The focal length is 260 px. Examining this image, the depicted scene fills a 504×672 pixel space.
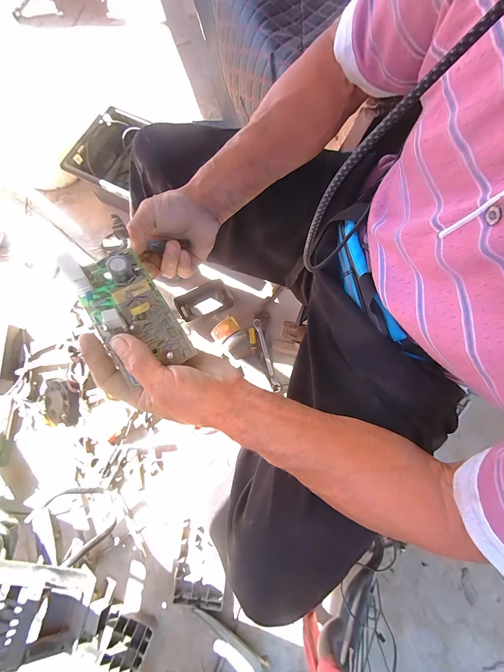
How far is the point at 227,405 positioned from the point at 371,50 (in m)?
0.367

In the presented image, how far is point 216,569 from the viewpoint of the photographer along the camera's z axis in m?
0.683

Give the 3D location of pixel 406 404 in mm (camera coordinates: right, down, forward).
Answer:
(186, 82, 318)

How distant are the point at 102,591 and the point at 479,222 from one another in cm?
77.7

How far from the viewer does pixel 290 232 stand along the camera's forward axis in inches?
17.73

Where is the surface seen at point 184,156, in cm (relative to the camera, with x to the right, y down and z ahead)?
(-9.9, -26.3, 38.7)

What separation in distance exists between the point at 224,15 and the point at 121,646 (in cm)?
166.8

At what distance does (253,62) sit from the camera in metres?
0.663

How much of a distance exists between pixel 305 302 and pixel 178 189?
0.307 m

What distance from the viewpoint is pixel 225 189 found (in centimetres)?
33.1

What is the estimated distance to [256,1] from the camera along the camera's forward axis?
65.6 cm

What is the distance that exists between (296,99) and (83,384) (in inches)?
32.49

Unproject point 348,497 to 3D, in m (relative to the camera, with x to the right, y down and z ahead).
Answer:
(0.088, 0.147, 0.239)

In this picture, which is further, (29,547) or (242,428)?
(29,547)

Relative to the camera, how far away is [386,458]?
248 millimetres

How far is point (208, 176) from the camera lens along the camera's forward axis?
32.5cm

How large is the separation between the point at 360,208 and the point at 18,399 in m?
0.972

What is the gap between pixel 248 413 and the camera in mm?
245

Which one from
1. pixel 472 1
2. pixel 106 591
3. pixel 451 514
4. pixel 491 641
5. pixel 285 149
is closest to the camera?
pixel 472 1

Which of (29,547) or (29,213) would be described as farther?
(29,213)

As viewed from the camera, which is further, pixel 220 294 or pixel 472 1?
pixel 220 294

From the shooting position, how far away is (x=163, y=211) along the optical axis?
12.13 inches

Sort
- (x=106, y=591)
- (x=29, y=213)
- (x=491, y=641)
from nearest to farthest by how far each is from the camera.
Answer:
(x=106, y=591) → (x=491, y=641) → (x=29, y=213)
